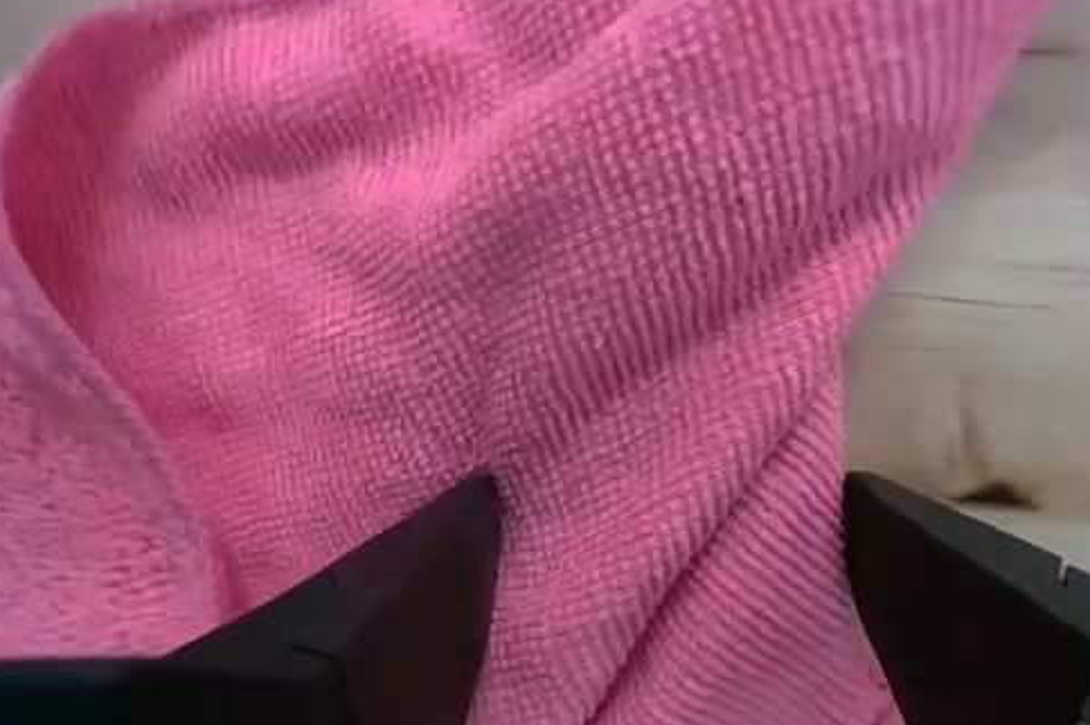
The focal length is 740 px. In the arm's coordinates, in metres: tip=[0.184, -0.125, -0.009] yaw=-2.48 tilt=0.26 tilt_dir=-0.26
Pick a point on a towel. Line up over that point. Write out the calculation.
Towel: pixel (377, 233)
Spot straight below the gripper: (684, 507)
Offset right in the image ≈ -0.045 m
Offset up in the image ≈ 0.040 m
Image right, in the arm's axes = (cos(yaw), sin(yaw)) = (cos(-2.48), sin(-2.48)) = (-0.789, -0.614)
Image up, in the arm's axes = (-sin(yaw), cos(yaw)) = (0.614, -0.789)
Move = offset right × image right + offset up × image up = -0.045 × (-0.789, -0.614) + 0.040 × (0.614, -0.789) = (0.060, -0.004) m
New position = tip + move = (0.184, -0.125) + (0.060, -0.004) = (0.244, -0.129) m
Length of the move = √(0.060² + (-0.004)²) = 0.060 m
Already lined up (within 0.02 m)? 0.060 ≥ 0.02, so no
